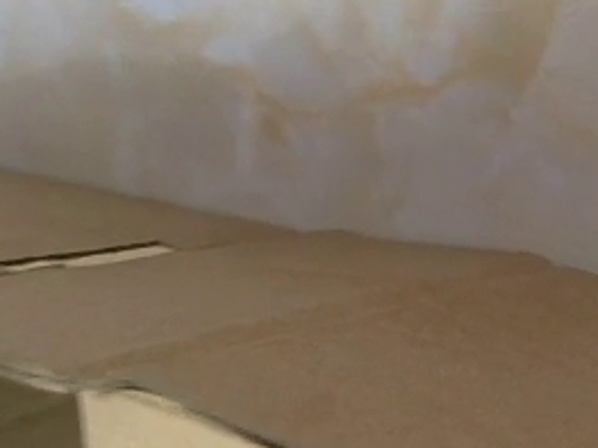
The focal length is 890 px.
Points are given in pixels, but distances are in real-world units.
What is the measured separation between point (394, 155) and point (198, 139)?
47mm

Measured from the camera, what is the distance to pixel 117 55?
0.637ft

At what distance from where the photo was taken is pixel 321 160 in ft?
0.542

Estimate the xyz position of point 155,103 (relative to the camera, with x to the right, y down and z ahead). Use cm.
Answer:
(-2.8, -2.4, 19.0)

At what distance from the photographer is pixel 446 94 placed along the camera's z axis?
5.69 inches

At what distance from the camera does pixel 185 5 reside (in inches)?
6.98

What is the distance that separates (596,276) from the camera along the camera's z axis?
13.3 centimetres

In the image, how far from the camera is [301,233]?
169 millimetres

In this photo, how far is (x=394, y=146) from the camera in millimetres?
154

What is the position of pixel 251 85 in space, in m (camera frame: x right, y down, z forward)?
(-0.008, -0.026, 0.172)

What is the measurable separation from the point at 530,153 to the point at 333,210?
4.3 centimetres

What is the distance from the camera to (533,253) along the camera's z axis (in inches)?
5.56

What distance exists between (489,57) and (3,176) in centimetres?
12.9

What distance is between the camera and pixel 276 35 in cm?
16.5

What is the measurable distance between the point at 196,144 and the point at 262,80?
0.077 feet

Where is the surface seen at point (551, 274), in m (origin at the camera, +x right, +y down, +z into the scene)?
(0.039, 0.008, 0.134)
